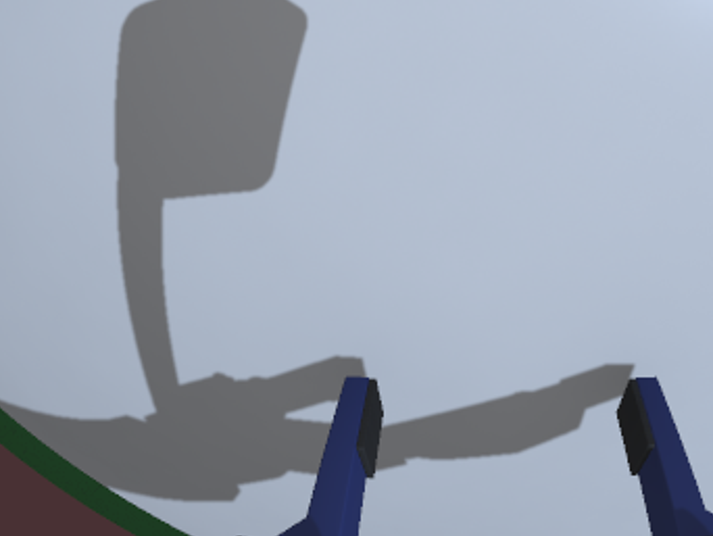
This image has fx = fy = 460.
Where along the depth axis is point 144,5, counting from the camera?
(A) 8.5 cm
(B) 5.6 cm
(A) 8.5 cm
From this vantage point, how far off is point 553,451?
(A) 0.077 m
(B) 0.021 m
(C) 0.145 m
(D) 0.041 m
(C) 0.145 m
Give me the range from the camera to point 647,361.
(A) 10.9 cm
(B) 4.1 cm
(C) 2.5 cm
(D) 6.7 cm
(A) 10.9 cm
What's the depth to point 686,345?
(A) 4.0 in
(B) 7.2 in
(A) 4.0 in
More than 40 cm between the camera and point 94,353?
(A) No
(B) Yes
(A) No
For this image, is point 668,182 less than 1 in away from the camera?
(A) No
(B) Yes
(A) No
